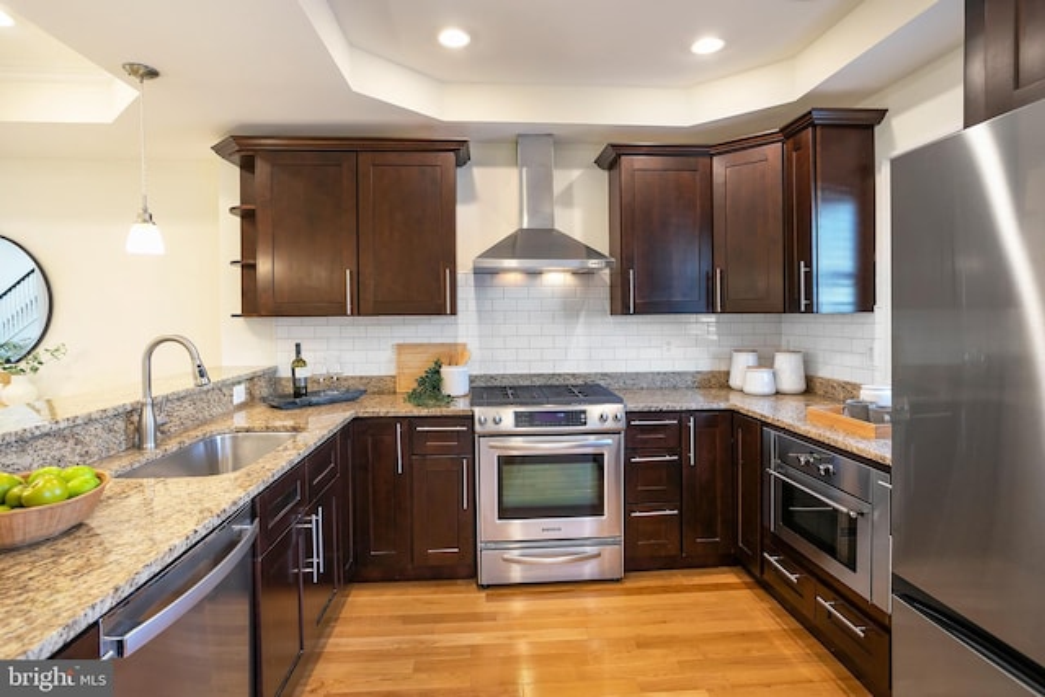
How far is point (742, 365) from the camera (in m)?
3.562
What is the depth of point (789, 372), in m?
3.414
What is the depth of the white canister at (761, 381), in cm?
338.7
